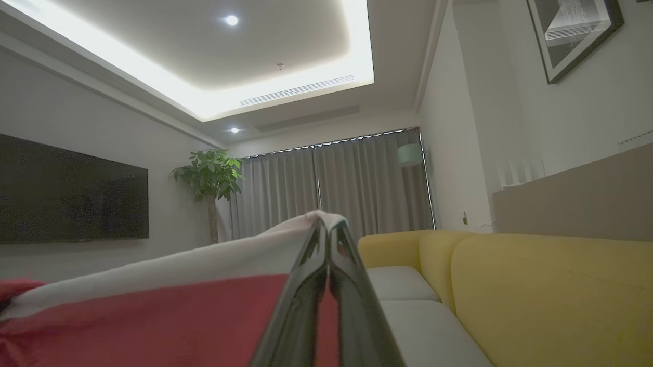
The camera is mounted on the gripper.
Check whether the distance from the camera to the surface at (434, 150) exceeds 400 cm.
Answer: No.
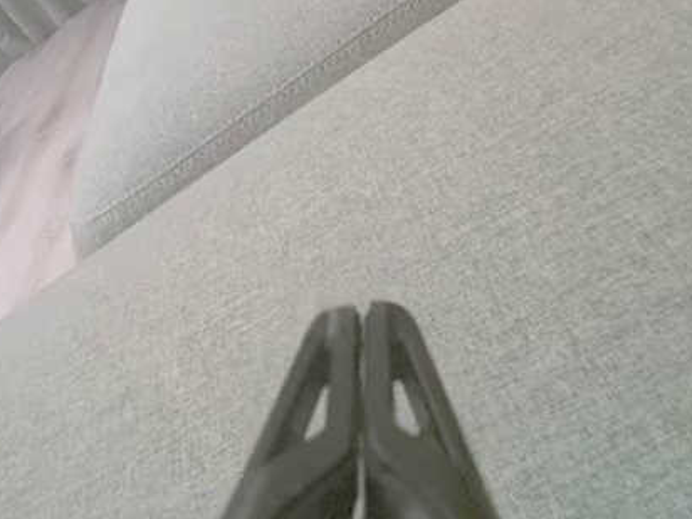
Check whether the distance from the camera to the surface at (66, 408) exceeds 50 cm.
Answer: No.
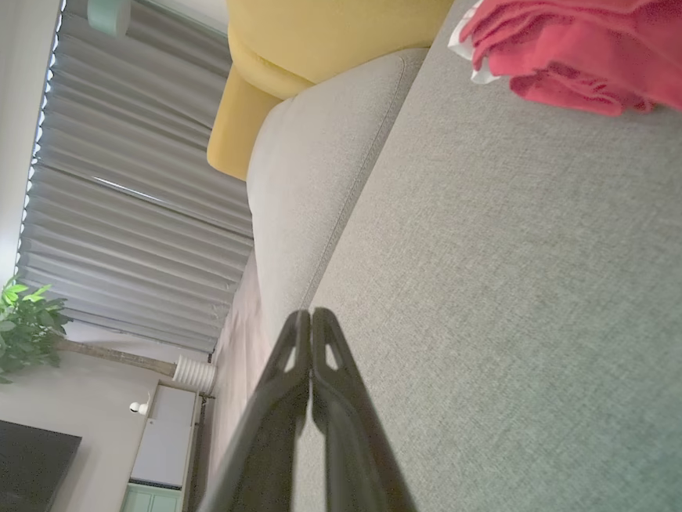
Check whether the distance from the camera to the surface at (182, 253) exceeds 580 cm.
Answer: No.
